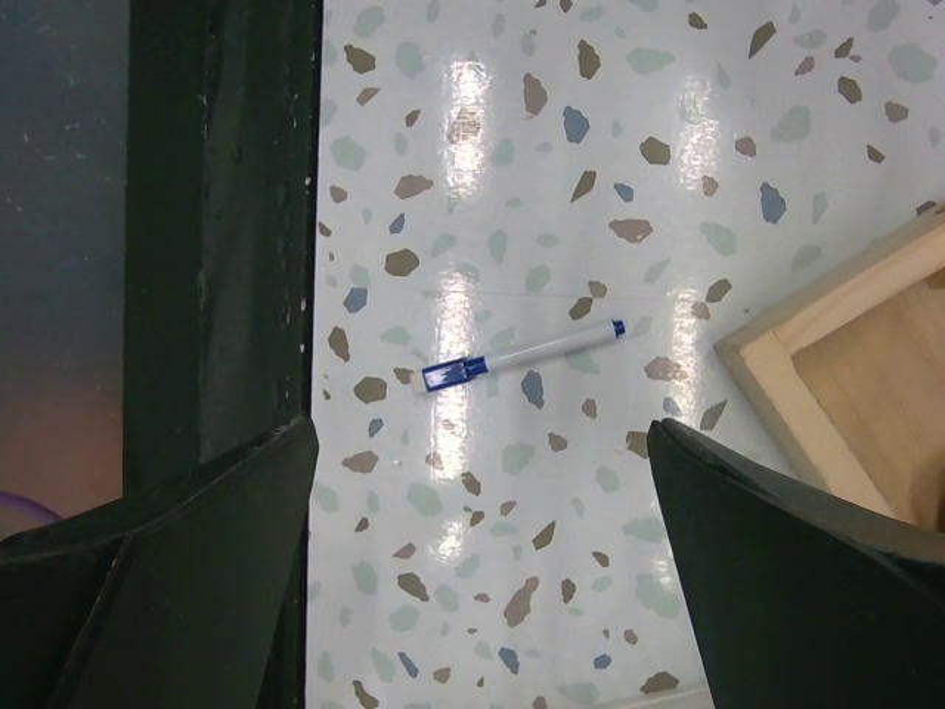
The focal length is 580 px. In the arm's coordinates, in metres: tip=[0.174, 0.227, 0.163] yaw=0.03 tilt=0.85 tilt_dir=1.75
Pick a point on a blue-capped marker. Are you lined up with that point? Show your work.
Blue-capped marker: pixel (454, 372)
Going straight down, the gripper lands at: (530, 386)
Gap right in the image: about -0.039 m
Gap up in the image: about 0.007 m
Image right, in the arm's axes = (cos(yaw), sin(yaw)) = (cos(0.03), sin(0.03)) = (1.000, 0.030)
Image up, in the arm's axes = (-sin(yaw), cos(yaw)) = (-0.030, 1.000)
Move = gap right * image right + gap up * image up = -0.039 * (1.000, 0.030) + 0.007 * (-0.030, 1.000) = (-0.039, 0.006) m
Goal = tip + move = (0.174, 0.227) + (-0.039, 0.006) = (0.135, 0.233) m
Length of the move = sqrt((-0.039)^2 + 0.006^2) = 0.039 m
Lined up (within 0.02 m)? 0.039 >= 0.02, so no
